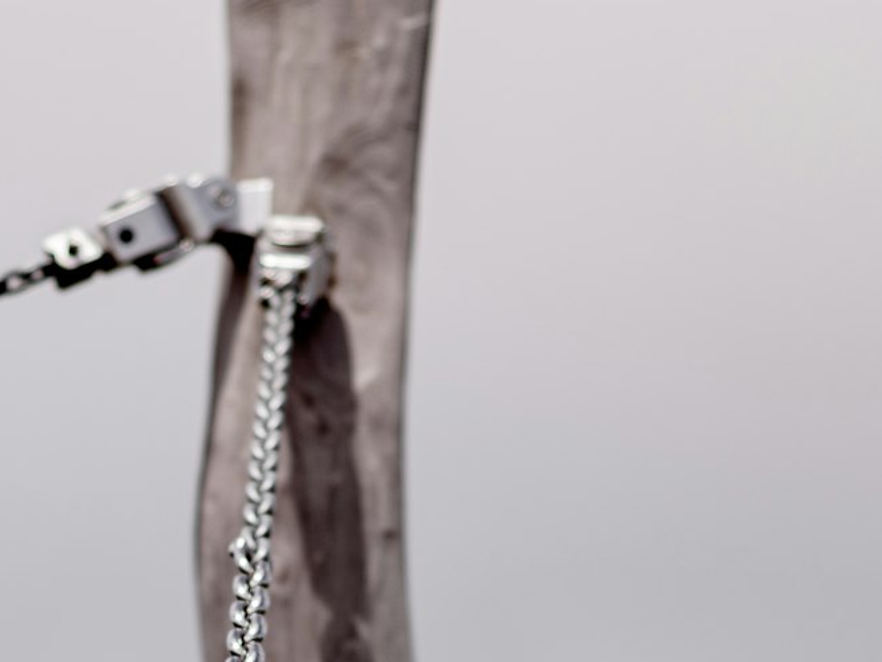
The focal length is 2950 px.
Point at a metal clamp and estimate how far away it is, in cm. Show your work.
Location: (160, 226)
Endpoints: (50, 260), (270, 190)
Size in the image = √((270 − 50)² + (260 − 190)²) = 231 px
Actual size ≈ 14.0 cm
Depth = focal length × actual size ÷ size in the image = 2950 × 14.0 ÷ 231 = 178.8 cm
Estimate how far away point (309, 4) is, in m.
1.82
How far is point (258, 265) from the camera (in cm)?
178.4
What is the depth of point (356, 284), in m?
1.82
